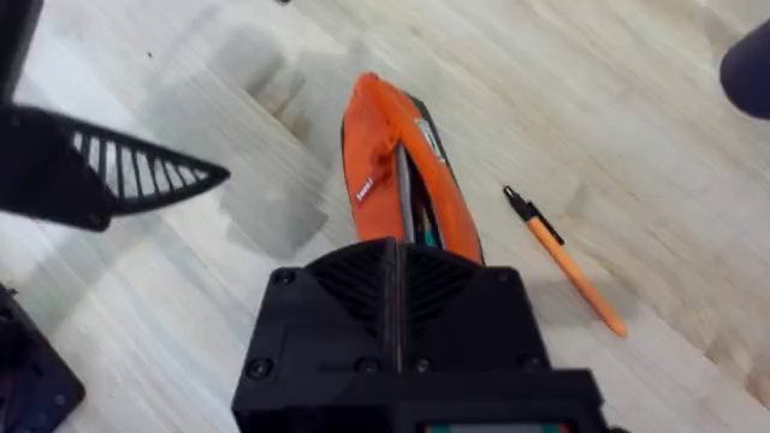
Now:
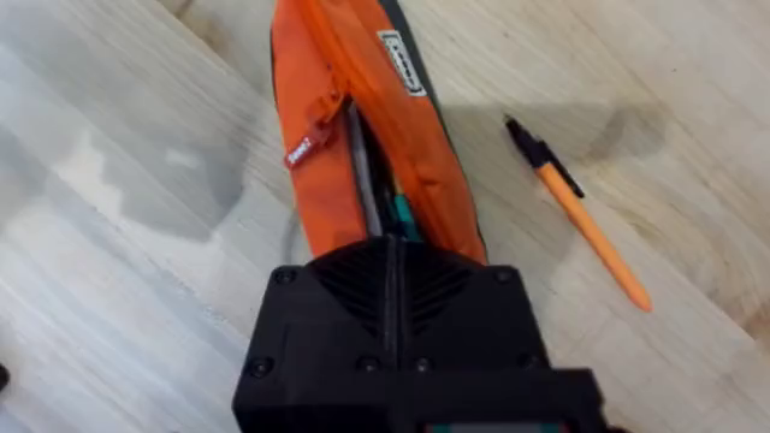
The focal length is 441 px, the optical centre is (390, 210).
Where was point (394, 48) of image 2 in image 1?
[425, 131]
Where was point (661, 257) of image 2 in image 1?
[630, 294]
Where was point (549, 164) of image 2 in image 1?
[535, 217]
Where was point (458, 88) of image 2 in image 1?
[468, 166]
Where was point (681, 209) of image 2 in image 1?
[640, 256]
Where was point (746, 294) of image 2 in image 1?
[702, 325]
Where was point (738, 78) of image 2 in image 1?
[665, 162]
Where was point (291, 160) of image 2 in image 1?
[359, 197]
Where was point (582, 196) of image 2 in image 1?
[563, 243]
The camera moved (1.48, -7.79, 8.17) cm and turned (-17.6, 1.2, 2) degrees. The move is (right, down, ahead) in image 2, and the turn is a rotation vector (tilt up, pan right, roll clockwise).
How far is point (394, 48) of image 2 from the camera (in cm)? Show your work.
In image 1: (425, 131)
Lens distortion: small
Corrected for the turn = (425, 131) rotated by (17.6, -1.2, -2) degrees = (413, -23)
Shift in y = -23 − 48 = -71 px
Pixels from centre = -23 − 210 = -233 px
Depth = (focal length × move down − pixels from centre × move ahead) / shift = (441 × (-7.79) − (-233) × 8.17) / (-71) = (-3435.39 − (-1903.61)) / (-71) = -1531.78 / (-71) = 21.6 cm
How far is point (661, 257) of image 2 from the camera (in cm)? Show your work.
In image 1: (630, 294)
Lens distortion: small
Corrected for the turn = (630, 294) rotated by (17.6, -1.2, -2) degrees = (617, 149)
Shift in y = 149 − 257 = -108 px
Pixels from centre = 149 − 210 = -61 px
Depth = (focal length × move down − pixels from centre × move ahead) / shift = (441 × (-7.79) − (-61) × 8.17) / (-108) = (-3435.39 − (-498.37)) / (-108) = -2937.02 / (-108) = 27.2 cm
